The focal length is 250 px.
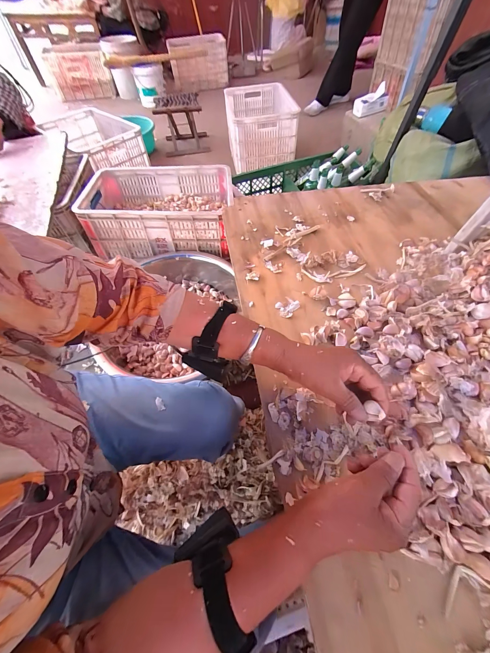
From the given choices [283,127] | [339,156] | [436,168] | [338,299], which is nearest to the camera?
[338,299]

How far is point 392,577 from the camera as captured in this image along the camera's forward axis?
10.93 inches

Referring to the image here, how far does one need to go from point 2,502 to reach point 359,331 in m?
0.47

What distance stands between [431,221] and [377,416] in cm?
55.6

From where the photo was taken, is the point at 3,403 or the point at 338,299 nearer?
the point at 3,403

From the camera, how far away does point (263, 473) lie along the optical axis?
652 mm

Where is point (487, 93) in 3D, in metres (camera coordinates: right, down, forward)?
(0.745, -0.717, 0.782)

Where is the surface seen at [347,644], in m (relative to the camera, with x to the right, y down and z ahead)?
(0.103, 0.317, 0.254)

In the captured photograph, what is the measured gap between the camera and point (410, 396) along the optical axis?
375mm

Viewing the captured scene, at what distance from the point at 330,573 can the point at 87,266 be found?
0.42 meters

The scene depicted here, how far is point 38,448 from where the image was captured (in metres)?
0.21

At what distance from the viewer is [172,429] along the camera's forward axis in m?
0.36

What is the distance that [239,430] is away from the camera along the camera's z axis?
706 millimetres

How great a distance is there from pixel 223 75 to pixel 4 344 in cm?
274.9

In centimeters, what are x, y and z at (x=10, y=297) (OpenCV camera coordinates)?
(-18.3, -2.3, 19.9)

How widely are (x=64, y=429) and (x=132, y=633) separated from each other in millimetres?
179

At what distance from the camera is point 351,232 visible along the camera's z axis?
23.68 inches

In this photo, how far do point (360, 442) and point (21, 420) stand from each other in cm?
37.5

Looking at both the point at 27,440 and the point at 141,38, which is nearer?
the point at 27,440

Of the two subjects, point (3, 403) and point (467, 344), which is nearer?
point (3, 403)

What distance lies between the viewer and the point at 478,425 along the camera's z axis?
13.45 inches

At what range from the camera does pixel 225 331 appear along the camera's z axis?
32.3cm

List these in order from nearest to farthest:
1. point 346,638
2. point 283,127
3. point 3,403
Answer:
point 3,403
point 346,638
point 283,127
